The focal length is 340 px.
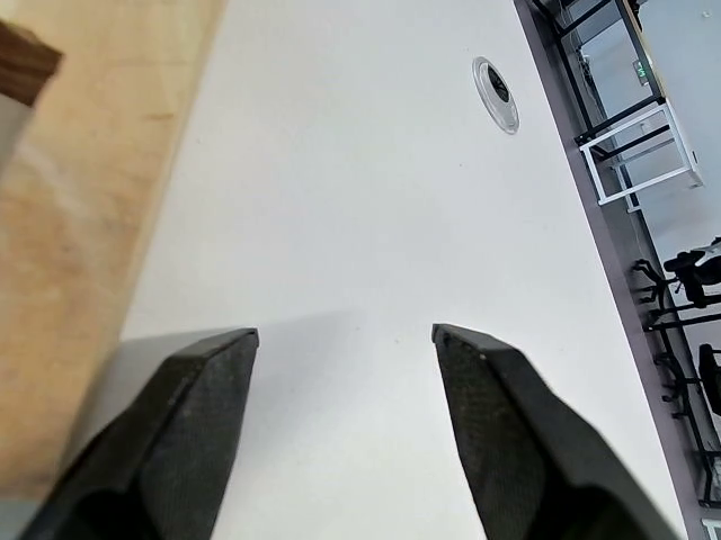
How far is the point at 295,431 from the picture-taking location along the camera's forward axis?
0.384ft

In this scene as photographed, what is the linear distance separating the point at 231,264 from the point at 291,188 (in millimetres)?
45

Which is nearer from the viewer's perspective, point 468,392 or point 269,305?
point 468,392

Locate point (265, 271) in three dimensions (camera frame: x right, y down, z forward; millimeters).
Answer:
(-33, -10, 125)

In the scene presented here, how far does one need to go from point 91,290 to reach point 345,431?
9.2 centimetres

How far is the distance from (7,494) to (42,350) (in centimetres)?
2.8

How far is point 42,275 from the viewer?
0.223 feet

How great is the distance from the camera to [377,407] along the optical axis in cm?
14.0

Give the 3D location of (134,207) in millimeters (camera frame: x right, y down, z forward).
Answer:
(-50, -21, 79)

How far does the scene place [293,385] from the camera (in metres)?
0.12

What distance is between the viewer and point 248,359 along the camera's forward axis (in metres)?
0.09

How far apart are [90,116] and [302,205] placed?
7.6cm

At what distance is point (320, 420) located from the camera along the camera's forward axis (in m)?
0.12

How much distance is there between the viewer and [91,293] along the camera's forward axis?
7.3 cm

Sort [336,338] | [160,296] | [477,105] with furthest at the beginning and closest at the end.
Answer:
[477,105] → [336,338] → [160,296]

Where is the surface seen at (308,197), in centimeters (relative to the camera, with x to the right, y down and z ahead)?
(-2.0, -4.4, 14.6)

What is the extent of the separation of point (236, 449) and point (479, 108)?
31.8cm

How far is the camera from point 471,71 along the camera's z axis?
0.30 metres

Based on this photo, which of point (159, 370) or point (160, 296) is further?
point (160, 296)

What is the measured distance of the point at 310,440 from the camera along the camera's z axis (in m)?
0.12

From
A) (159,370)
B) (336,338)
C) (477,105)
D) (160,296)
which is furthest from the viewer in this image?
(477,105)

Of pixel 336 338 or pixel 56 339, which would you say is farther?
pixel 336 338
